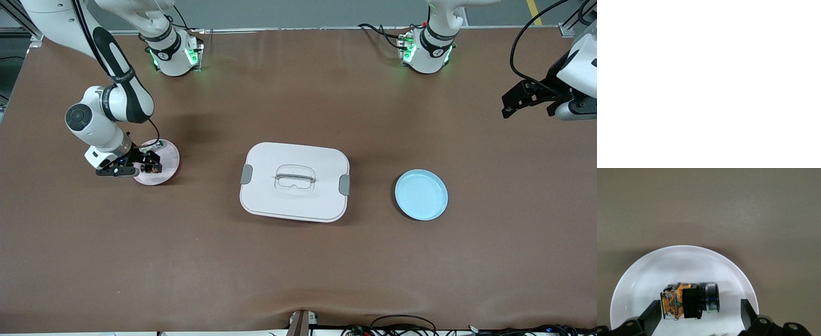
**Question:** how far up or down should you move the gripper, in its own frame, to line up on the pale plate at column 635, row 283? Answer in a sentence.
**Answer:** According to the wrist camera, the pale plate at column 635, row 283 sits relative to the claw's center line at 0.018 m up.

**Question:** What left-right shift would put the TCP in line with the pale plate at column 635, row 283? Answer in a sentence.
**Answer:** To line the gripper up with the pale plate at column 635, row 283, it needs to move 0.086 m left.

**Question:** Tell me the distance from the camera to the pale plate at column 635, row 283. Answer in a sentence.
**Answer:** The pale plate at column 635, row 283 lies at roughly 0.175 m from the camera.

